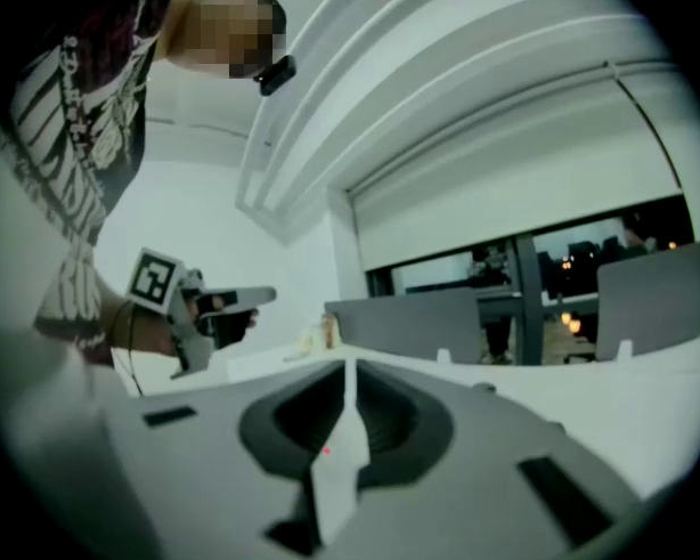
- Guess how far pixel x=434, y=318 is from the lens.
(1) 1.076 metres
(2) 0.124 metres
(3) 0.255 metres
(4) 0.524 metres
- (4)
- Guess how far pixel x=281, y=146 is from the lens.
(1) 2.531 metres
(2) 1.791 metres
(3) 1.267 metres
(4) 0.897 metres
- (4)
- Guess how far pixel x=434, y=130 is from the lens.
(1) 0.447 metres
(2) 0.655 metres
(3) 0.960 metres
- (2)
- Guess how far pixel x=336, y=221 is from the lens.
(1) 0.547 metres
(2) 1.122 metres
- (2)
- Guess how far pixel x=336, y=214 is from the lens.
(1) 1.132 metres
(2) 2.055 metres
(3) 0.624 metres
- (1)
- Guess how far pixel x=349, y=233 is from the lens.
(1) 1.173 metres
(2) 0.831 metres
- (1)
